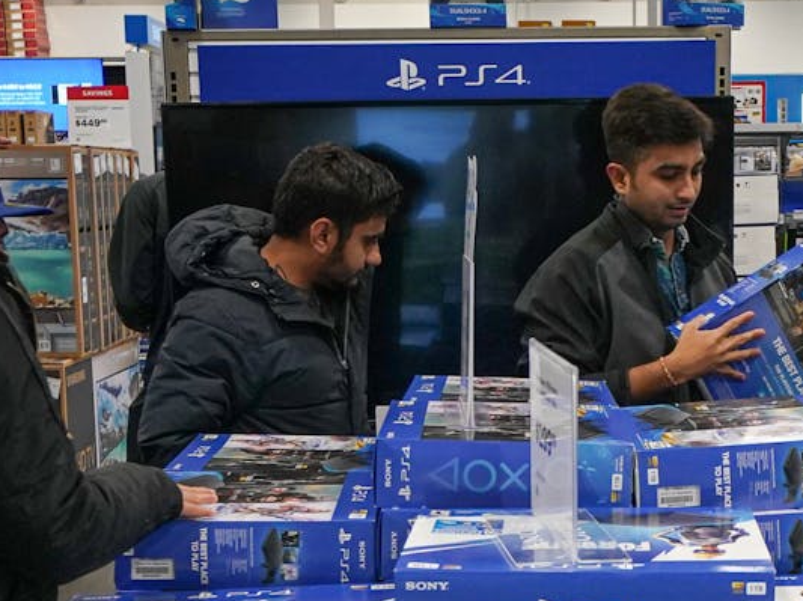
How far off is the black flat screen tv at (433,205) from whoever took this picture? Tell me briefly. -> The depth is 14.4 feet.
Which one is closer to the lens, the point at (309,530) or the ps4 display sign at (449,68), in this image? Tell me briefly. -> Closer: the point at (309,530)
Measure the point at (555,175) to the ps4 display sign at (449,68), straight line. Tell me briefly. -> They're about 1.0 feet apart.
